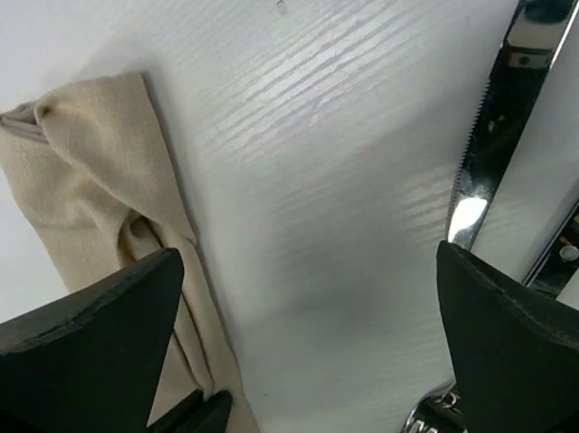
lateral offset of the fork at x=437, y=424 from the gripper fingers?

I'd say 5.8 centimeters right.

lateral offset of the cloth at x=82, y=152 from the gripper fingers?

I'd say 10.3 centimeters left.

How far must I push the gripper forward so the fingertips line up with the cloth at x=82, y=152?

7.5 centimeters.

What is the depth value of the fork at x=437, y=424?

The camera is 22.9 centimeters from the fork at x=437, y=424.

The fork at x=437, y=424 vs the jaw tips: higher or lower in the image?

The fork at x=437, y=424 is lower in the image.

